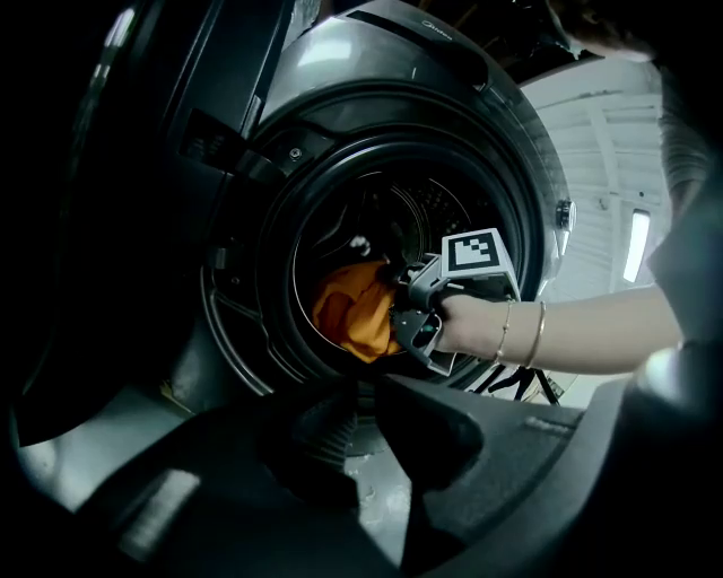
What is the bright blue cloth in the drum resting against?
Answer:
The cloth I see in the drum is orange, not blue.
what is distance of the spot at pixel (226, 173) to the camera
Round it. Write numbers in words.
Answer:
Three inches.
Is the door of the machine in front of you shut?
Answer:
No, the door is open.
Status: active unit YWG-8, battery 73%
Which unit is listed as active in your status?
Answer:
Unit YWG-8.
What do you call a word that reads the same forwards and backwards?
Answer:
A word that reads the same in both directions is called a palindrome.
Depth to the spot at pixel (324, 168), please. Round it. Write numbers in words.
Answer:
Five inches.
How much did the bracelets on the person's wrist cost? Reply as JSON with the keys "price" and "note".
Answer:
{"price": null, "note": "The photo can't show what the bracelets cost."}
Guess how far the washing machine at pixel (340, 148) is from the lens. Round it. Write numbers in words.
Answer:
Five inches.
